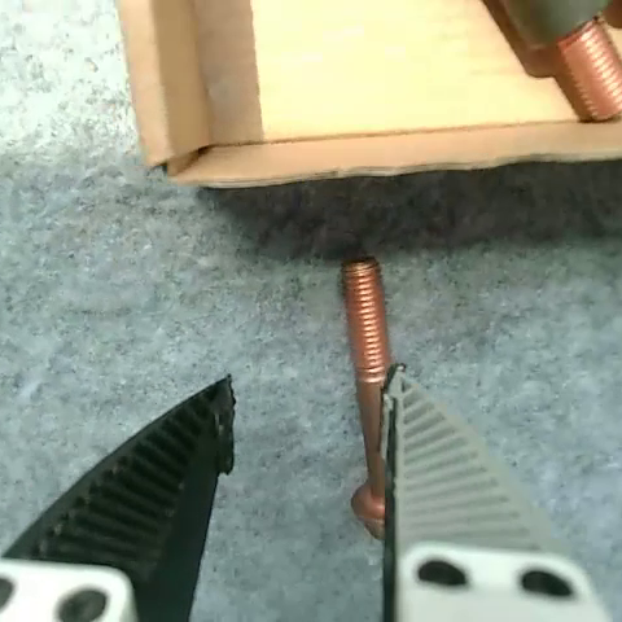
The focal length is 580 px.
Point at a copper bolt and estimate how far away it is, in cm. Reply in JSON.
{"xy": [362, 277], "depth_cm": 15.3}
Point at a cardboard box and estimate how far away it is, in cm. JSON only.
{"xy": [255, 91], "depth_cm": 14.3}
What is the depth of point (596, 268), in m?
0.158
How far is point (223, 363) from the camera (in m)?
0.163
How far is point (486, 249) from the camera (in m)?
0.156
